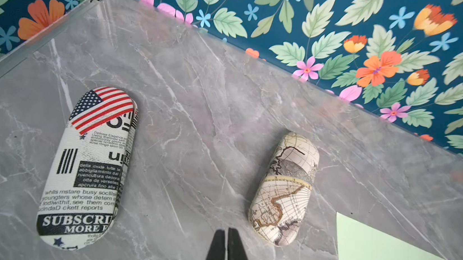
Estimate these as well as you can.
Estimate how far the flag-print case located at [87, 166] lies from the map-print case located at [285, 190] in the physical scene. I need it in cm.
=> around 21.9 cm
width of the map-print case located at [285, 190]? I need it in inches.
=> around 2.5 in
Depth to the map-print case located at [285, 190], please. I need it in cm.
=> around 23.6 cm
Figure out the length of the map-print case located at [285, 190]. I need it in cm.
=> around 15.3 cm
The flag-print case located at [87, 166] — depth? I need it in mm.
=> around 184 mm
